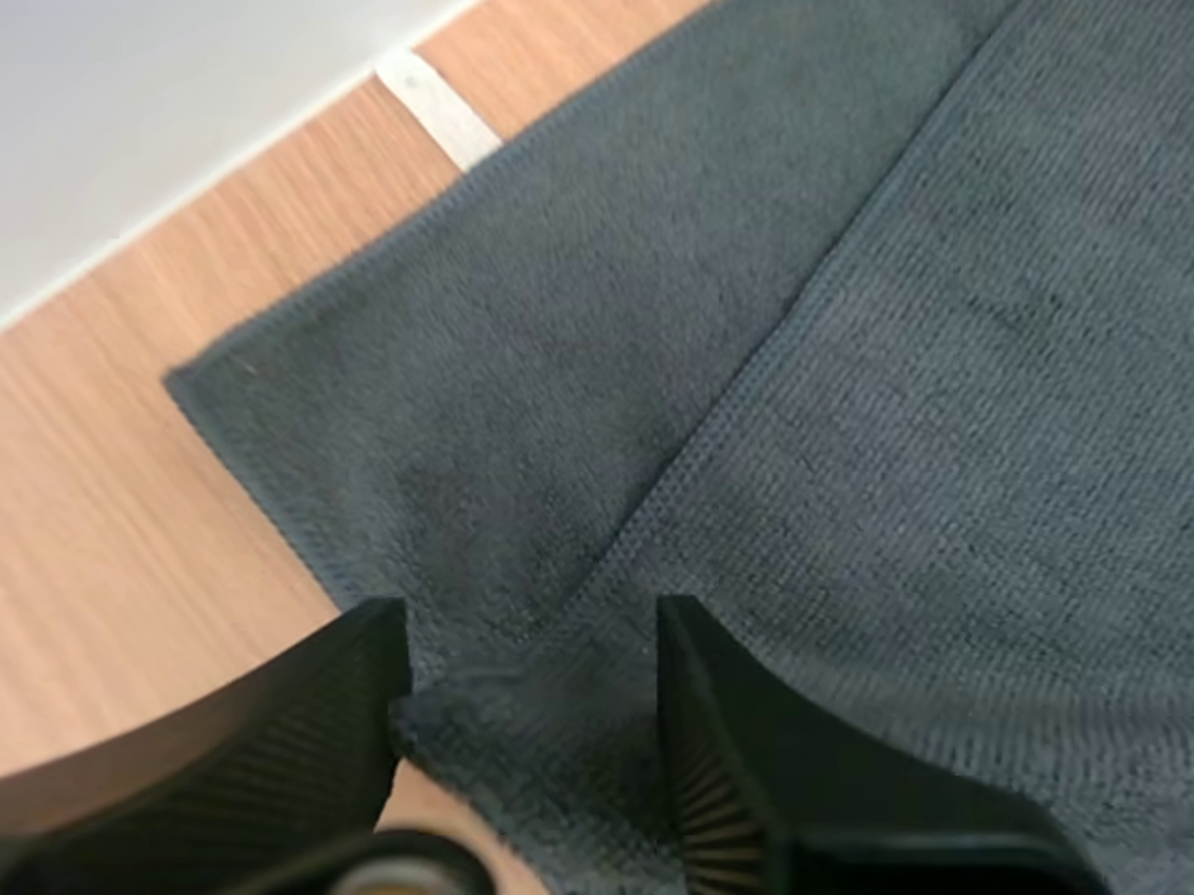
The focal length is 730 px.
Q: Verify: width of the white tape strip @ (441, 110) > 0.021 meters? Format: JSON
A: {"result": false}
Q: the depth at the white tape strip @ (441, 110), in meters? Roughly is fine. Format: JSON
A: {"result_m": 0.16}
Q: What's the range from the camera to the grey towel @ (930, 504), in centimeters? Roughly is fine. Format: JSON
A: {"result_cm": 15}
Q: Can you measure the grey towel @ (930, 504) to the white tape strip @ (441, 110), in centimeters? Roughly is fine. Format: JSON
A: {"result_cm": 13}
